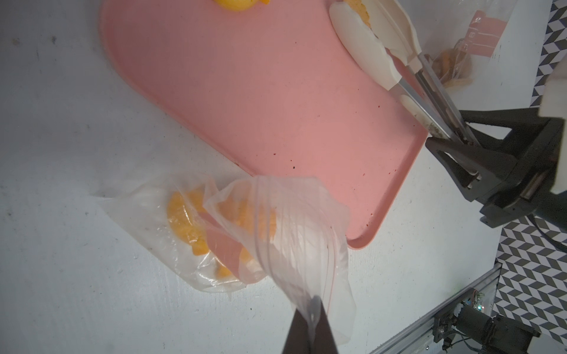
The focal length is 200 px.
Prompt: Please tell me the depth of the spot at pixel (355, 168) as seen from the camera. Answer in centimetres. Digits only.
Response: 25

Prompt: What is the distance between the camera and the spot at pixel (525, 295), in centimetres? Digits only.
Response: 58

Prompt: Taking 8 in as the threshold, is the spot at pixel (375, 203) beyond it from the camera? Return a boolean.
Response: True

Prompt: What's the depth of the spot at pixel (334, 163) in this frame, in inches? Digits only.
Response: 9

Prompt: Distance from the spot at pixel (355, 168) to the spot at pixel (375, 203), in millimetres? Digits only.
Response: 63

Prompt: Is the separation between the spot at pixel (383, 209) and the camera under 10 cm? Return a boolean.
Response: False

